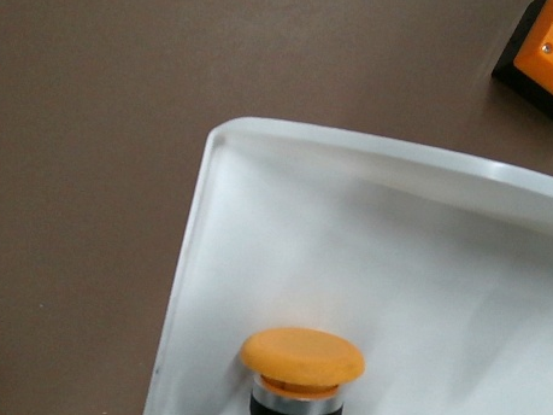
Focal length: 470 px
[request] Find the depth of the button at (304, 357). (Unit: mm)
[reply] Approximately 141 mm.
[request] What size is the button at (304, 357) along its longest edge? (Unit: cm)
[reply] Somewhere around 3.8 cm.
